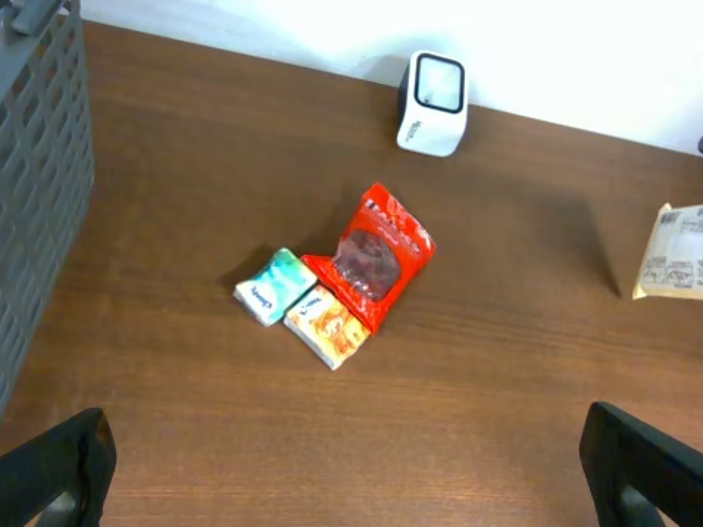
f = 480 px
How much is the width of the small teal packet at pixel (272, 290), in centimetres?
About 4.7 cm across.
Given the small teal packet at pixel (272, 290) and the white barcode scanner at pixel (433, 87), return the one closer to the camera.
The small teal packet.
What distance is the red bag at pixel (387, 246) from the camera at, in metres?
0.545 m from the camera.
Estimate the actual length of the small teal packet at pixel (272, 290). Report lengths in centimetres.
I'd guess 7.2 cm.
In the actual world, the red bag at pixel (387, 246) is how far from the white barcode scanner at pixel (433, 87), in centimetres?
Close to 25.9 cm.
